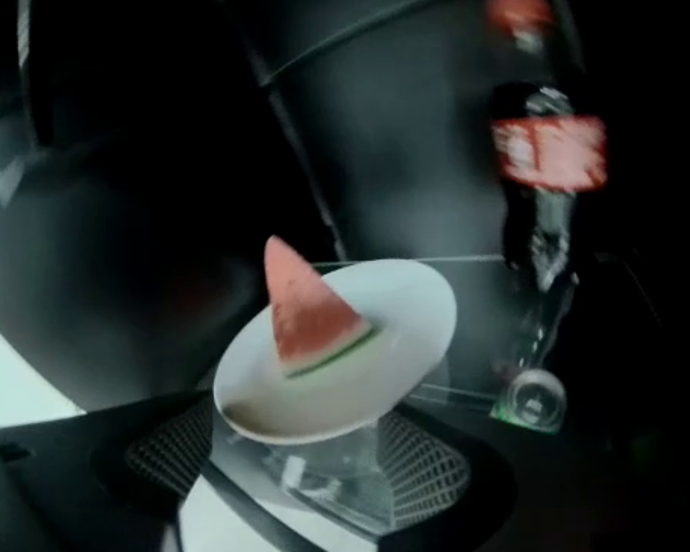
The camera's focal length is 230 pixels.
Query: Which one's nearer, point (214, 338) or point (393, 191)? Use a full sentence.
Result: Comparing point (214, 338) and point (393, 191), the smaller distance from the camera belongs to point (214, 338).
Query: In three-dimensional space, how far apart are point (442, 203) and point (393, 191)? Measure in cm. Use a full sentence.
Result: Going straight from point (442, 203) to point (393, 191) covers 4.6 centimeters.
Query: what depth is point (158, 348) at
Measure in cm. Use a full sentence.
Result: In camera coordinates, point (158, 348) has a depth of 12.1 centimeters.
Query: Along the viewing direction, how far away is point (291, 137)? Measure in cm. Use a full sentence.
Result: In this image, the depth of point (291, 137) is roughly 22.8 centimeters.
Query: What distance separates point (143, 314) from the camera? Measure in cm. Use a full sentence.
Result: Seen from the camera, point (143, 314) lies at a depth of 11.3 centimeters.
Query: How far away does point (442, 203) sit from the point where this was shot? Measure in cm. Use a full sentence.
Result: Seen from the camera, point (442, 203) lies at a depth of 19.0 centimeters.
